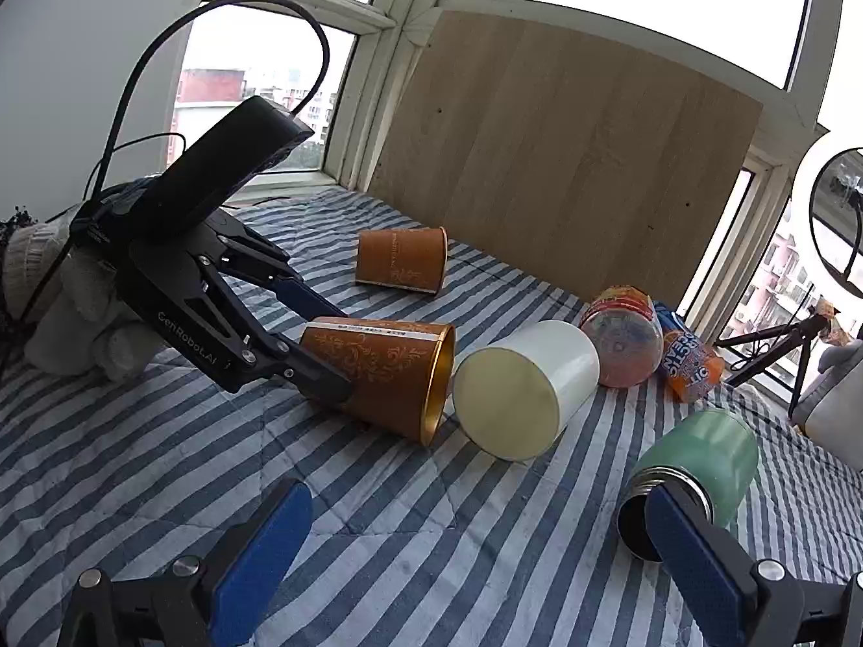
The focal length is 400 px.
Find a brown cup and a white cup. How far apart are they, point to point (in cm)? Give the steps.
Brown cup: at (398, 365), depth ≈ 20.1 cm
White cup: at (524, 386), depth ≈ 22.0 cm
Offset across the image ≈ 6.7 cm
Depth offset = 22.0 - 20.1 = 1.9 cm
Distance = √(offset across the image² + depth offset²) = √(6.7² + 1.9²) = 7.0 cm
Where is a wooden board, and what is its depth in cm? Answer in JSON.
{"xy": [578, 158], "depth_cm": 48.4}
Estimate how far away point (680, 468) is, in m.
0.195
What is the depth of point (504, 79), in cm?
48.7
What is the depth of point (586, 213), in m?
0.503
